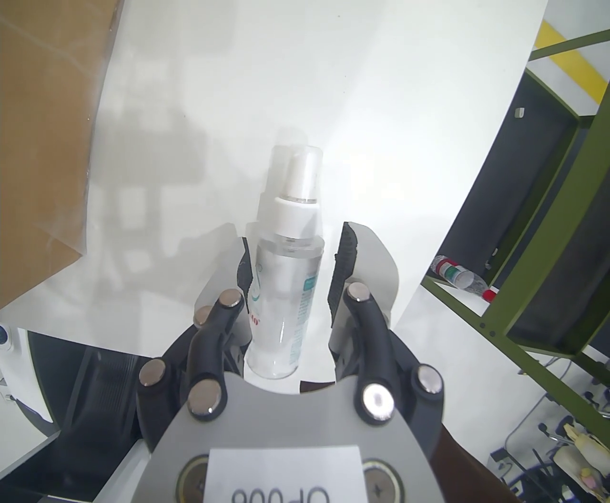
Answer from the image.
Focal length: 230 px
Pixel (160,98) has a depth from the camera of 121 mm.
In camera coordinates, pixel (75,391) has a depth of 517 mm.
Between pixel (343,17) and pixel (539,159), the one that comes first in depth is pixel (343,17).
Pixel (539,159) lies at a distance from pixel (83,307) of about 1179 mm.
